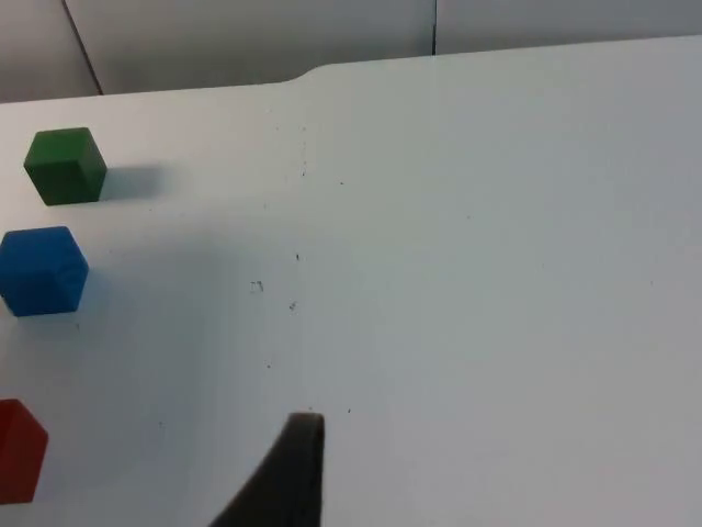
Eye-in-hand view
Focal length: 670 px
**Question:** Zoomed in at the top of this image and scrolling down, which of the green cube at (66, 165) or the blue cube at (43, 271) comes into view first?
**Answer:** The green cube.

**Question:** To find the blue cube at (43, 271) in a copy of this photo flipped top-to-bottom, should you look on the right or left?
**Answer:** Left.

